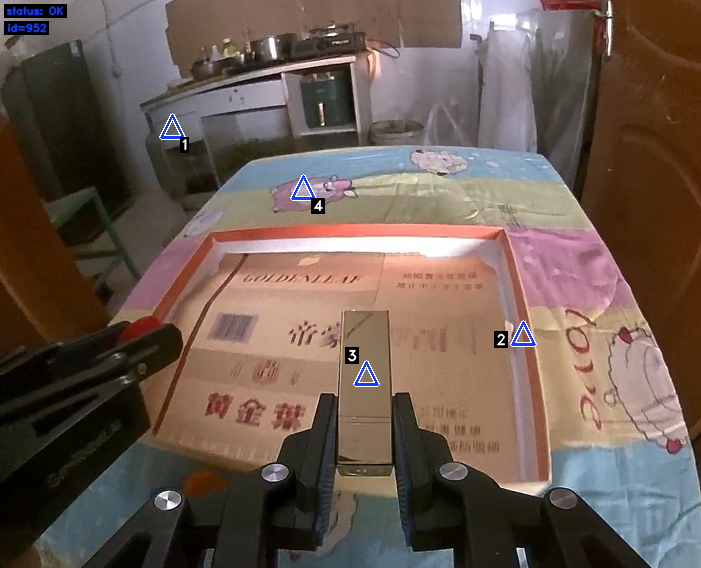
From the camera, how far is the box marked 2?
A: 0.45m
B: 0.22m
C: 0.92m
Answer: B: 0.22m
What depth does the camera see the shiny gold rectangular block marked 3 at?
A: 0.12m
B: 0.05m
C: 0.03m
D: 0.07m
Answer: A: 0.12m
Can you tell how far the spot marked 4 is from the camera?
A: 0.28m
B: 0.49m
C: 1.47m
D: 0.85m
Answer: B: 0.49m
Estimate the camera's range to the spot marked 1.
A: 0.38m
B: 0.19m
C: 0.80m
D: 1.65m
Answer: D: 1.65m
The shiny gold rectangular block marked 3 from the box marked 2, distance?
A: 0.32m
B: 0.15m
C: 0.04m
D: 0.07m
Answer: B: 0.15m
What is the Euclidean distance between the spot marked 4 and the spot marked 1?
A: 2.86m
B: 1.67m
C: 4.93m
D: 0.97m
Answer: B: 1.67m
